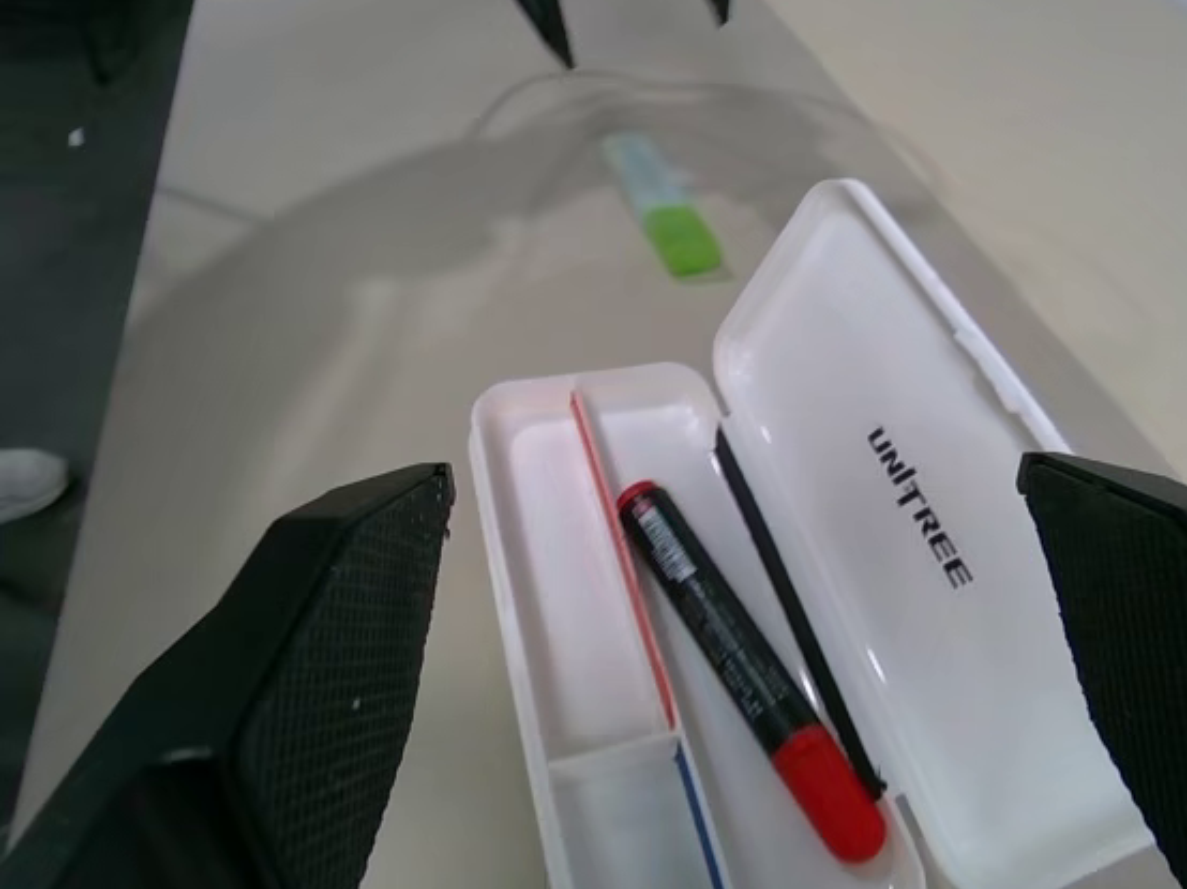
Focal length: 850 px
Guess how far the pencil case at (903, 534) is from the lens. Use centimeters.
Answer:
About 22.6 centimeters.
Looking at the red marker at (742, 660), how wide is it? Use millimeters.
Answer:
About 16 millimeters.
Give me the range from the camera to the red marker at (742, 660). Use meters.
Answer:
About 0.232 meters.
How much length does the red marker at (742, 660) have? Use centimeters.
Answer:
About 12.1 centimeters.
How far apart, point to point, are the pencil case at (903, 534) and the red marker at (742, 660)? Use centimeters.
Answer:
About 5.6 centimeters.
